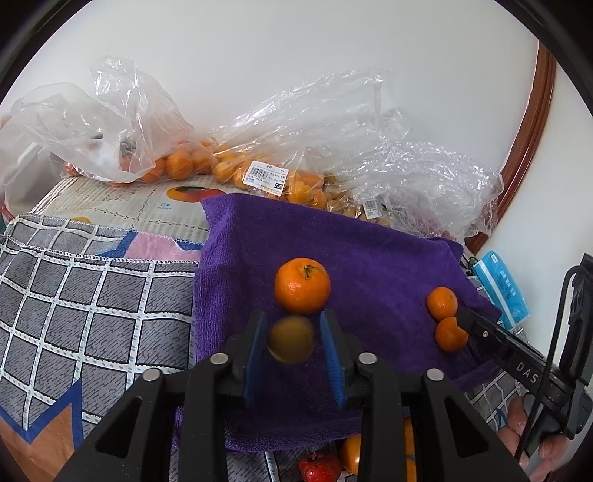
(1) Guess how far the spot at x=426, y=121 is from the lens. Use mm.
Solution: approximately 334 millimeters
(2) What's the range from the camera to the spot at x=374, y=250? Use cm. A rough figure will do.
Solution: approximately 27 centimeters
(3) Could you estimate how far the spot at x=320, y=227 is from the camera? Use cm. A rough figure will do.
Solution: approximately 24 centimeters
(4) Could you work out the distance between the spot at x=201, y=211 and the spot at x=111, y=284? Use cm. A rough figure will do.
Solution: approximately 13 centimeters
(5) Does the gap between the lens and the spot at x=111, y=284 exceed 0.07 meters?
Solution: yes
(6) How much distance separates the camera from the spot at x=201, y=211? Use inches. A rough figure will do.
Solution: approximately 9 inches
